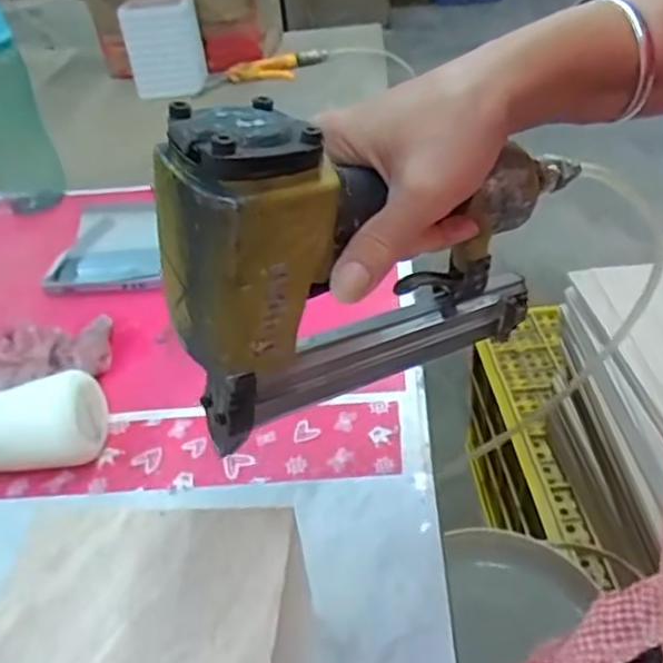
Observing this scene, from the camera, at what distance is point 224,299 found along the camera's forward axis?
0.264m

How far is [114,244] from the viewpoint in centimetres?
76.2

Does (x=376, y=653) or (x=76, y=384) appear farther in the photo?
(x=76, y=384)

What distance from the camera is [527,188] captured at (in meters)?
0.345

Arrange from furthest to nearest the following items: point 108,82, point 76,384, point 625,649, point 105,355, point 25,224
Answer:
point 108,82 → point 25,224 → point 105,355 → point 76,384 → point 625,649

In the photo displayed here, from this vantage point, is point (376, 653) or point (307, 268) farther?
point (376, 653)

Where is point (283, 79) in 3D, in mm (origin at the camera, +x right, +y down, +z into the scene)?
(-88, -458, 1222)

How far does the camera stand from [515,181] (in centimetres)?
34.1

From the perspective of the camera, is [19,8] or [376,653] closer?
[376,653]

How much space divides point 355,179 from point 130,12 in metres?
0.996

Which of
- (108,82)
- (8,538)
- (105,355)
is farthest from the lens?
(108,82)

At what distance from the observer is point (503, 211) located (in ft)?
1.125

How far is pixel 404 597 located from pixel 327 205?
0.776 feet

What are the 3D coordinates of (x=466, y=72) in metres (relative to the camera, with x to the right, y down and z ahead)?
(0.060, -0.114, 0.292)

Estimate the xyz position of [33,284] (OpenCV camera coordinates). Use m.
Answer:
(-0.314, -0.052, 0.750)

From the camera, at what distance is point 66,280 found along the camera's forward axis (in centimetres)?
71.2

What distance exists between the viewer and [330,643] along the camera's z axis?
37.7 cm

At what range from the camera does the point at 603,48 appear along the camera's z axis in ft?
0.999

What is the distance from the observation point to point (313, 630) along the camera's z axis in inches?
15.05

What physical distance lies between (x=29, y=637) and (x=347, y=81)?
1.146 meters

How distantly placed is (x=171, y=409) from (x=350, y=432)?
0.476 ft

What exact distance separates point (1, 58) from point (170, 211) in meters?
0.648

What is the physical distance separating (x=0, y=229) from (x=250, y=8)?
67.4cm
